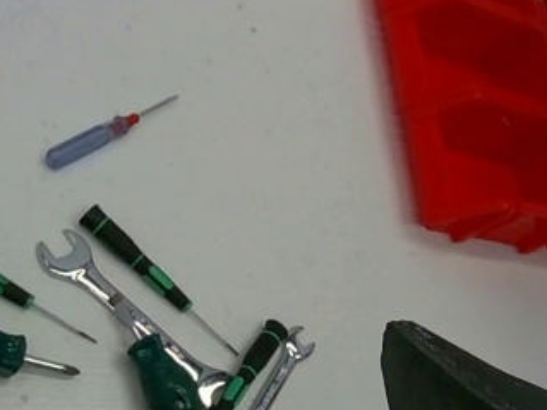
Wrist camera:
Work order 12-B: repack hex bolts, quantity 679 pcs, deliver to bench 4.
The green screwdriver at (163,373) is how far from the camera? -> 413 mm
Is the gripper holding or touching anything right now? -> No, the gripper doesn't appear to be holding or touching anything.
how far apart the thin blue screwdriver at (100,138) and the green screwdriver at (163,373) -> 184 mm
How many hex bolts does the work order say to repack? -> The work order says to repack 679 pcs of hex bolts.
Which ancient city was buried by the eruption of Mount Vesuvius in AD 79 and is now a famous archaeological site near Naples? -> Pompeii was buried by the eruption of Mount Vesuvius in AD 79.
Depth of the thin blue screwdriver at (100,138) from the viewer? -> 491 mm
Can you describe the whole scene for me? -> Several hand tools, including screwdrivers and wrenches, lie on a pale surface, mostly toward the lower left. A red bin with compartments sits at the upper right. A dark object, likely part of the gripper, pokes in at the lower right.
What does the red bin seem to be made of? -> Red plastic
